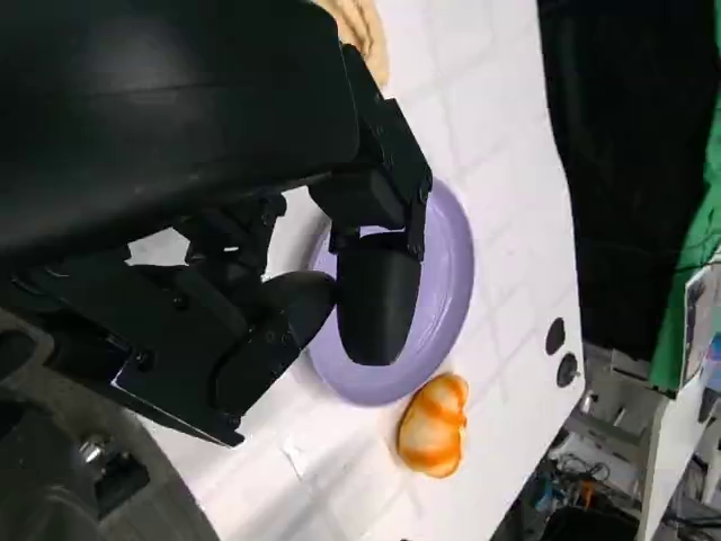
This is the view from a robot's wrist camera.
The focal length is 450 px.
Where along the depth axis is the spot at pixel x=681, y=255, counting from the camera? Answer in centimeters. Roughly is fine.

Its depth is about 78 centimeters.

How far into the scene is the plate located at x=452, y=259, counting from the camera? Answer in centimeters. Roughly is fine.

44 centimeters, roughly.

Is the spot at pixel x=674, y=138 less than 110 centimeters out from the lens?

yes

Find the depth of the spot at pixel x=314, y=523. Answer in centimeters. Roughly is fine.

The spot at pixel x=314, y=523 sits about 38 centimeters away.

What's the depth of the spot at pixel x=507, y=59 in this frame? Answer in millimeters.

Depth: 449 millimeters.

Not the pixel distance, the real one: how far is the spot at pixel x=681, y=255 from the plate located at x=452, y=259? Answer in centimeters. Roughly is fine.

I'd say 59 centimeters.

